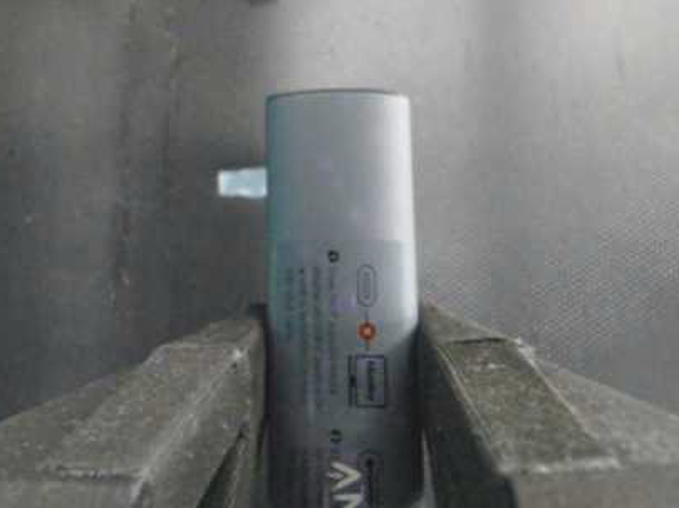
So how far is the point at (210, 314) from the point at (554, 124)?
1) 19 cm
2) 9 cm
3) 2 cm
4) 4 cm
2

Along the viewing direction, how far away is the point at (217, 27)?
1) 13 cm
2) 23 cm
2

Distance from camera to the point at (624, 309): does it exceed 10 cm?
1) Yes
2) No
1

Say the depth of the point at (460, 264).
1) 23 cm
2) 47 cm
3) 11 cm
1

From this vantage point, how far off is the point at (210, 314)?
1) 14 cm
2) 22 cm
2

